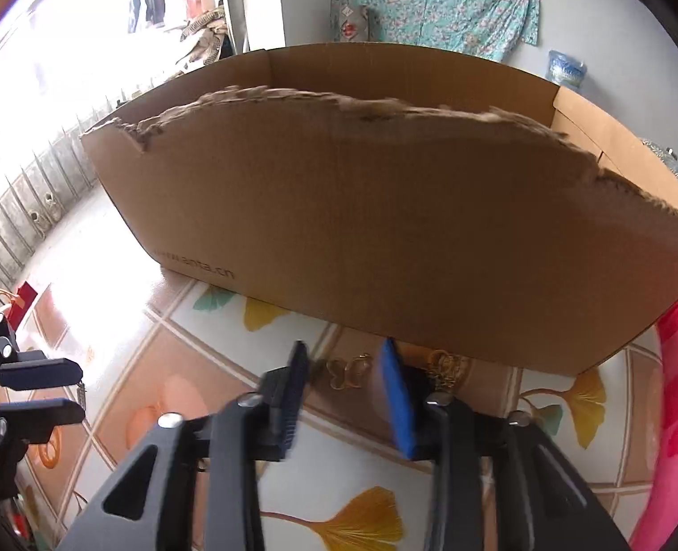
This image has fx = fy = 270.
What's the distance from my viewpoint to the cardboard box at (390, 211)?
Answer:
around 7.2 centimeters
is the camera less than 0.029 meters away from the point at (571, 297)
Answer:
nope
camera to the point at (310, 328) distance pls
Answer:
around 14.8 centimeters
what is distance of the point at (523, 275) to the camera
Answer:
around 7.0 centimeters
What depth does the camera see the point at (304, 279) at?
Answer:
around 11.8 centimeters
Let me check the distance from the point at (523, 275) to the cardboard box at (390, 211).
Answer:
around 4.6 centimeters
